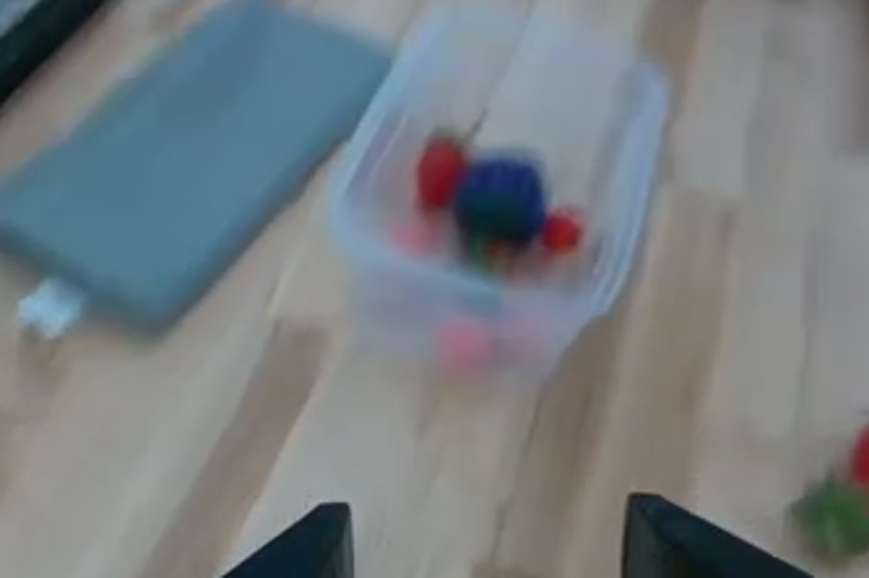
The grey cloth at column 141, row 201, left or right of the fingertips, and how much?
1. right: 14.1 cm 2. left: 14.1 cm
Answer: 2.
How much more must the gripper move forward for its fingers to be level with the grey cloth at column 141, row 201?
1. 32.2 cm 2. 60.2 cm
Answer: 1.
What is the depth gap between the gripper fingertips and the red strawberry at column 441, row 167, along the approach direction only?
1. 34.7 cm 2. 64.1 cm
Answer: 1.
